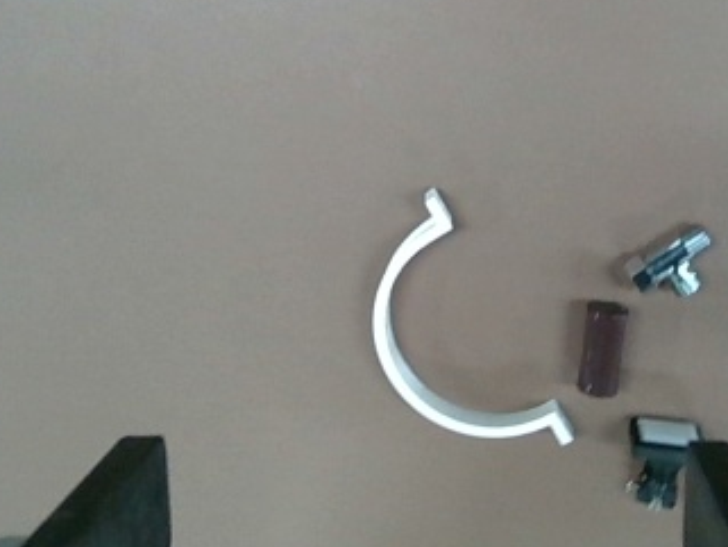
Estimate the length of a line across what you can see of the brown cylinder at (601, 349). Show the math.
Physical size ≈ 6.5 cm
Edges: (596, 396), (608, 301)
Size in pixels = √((608 - 596)² + (396 - 301)²) = 96 px
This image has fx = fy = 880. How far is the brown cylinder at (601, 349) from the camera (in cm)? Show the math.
Depth = focal length × physical size / size in pixels = 880 × 6.5 / 96 = 59.6 cm
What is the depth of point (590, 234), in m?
0.608
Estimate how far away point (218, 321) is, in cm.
62.9
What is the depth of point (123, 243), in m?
0.623
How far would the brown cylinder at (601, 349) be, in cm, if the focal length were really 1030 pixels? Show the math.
Depth = focal length × physical size / size in pixels = 1030 × 6.5 / 96 = 69.7 cm
